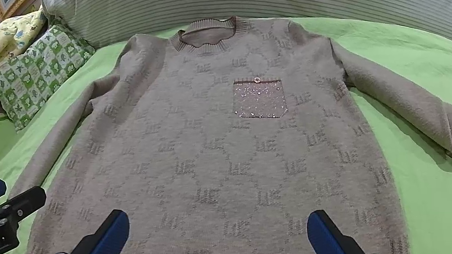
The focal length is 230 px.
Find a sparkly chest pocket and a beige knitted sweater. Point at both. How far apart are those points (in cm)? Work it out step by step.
Sparkly chest pocket: pixel (258, 98), depth ~ 31.8 cm
Beige knitted sweater: pixel (220, 162), depth ~ 26.5 cm
Offset across the image ~ 10.4 cm
Depth offset = 31.8 - 26.5 = 5.3 cm
Distance = sqrt(offset across the image**2 + depth offset**2) = sqrt(10.4**2 + 5.3**2) = 11.7 cm
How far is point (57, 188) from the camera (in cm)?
26.4
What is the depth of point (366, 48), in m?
0.337
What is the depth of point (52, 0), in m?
0.444
